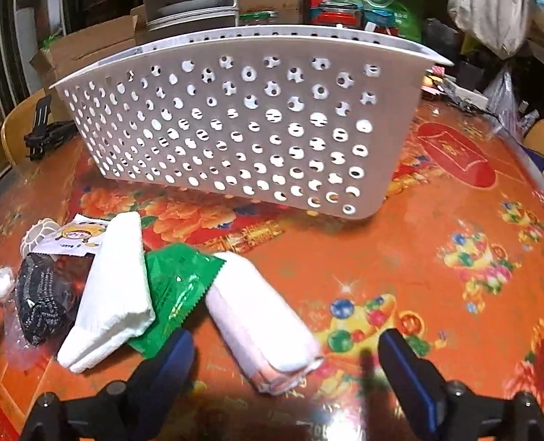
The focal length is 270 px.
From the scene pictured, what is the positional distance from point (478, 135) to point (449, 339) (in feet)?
1.270

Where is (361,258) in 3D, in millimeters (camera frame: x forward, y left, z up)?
(170, -58, -24)

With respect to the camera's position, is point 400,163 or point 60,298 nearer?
point 60,298

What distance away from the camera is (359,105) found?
119 millimetres

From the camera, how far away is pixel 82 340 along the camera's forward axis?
10.4 centimetres

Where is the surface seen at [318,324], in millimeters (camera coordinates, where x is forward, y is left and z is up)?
(138, -25, -56)

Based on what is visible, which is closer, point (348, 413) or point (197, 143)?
point (348, 413)

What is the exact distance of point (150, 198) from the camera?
22.8cm

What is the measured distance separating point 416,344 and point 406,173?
0.173m

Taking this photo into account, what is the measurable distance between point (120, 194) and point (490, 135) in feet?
1.858

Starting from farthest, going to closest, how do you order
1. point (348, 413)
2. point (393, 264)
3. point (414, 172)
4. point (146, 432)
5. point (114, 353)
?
1. point (414, 172)
2. point (393, 264)
3. point (114, 353)
4. point (348, 413)
5. point (146, 432)

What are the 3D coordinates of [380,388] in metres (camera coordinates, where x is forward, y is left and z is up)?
(0.109, -0.054, -0.082)

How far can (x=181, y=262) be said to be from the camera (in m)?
0.135

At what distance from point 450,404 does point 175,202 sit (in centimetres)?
22.4

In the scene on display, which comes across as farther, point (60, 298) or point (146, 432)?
point (60, 298)

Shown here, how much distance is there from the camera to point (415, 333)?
0.422ft

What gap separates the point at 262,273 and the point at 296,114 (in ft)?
0.310

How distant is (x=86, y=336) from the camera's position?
0.105m

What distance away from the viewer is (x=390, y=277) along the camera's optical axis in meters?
0.158

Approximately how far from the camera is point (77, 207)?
23.1 cm

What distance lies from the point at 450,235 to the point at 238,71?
187mm

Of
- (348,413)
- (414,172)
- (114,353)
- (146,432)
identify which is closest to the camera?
(146,432)

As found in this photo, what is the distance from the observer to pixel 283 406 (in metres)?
0.107
